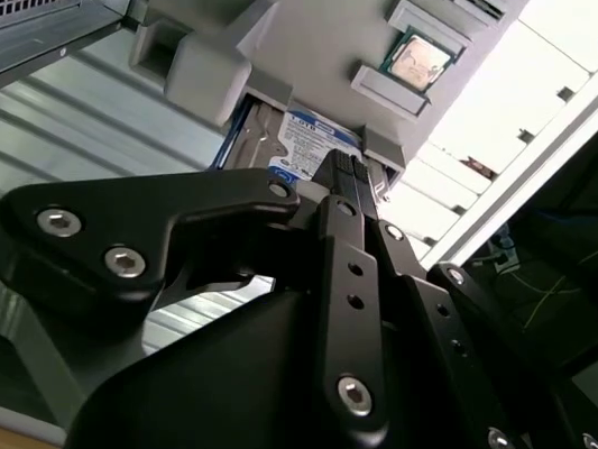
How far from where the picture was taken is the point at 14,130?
0.368 metres

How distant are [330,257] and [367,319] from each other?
18 millimetres

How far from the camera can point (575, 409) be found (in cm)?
8.7

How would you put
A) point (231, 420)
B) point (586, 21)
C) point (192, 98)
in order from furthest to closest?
point (586, 21)
point (192, 98)
point (231, 420)

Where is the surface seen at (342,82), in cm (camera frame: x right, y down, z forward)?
(3.2, -10.2, 31.4)

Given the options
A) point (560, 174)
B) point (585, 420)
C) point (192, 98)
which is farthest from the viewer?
point (560, 174)

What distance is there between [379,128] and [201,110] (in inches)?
6.98

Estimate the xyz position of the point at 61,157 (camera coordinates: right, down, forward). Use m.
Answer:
(-0.200, -0.056, 0.379)

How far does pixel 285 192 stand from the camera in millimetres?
116

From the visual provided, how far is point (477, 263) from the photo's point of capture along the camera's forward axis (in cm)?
140.3

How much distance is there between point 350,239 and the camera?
0.110m

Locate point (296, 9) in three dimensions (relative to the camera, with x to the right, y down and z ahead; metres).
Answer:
(-0.001, -0.143, 0.290)

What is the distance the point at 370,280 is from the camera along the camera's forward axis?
9.4 centimetres

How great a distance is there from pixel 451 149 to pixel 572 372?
65.62 inches

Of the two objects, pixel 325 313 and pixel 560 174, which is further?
pixel 560 174

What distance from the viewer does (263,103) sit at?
11.32 inches

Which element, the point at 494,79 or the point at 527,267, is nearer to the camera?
the point at 494,79

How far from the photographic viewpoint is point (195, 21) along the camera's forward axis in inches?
11.81

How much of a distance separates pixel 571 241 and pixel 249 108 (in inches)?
52.77

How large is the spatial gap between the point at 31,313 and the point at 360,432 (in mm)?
53

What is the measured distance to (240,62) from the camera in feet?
0.593

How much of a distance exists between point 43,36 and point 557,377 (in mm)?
260
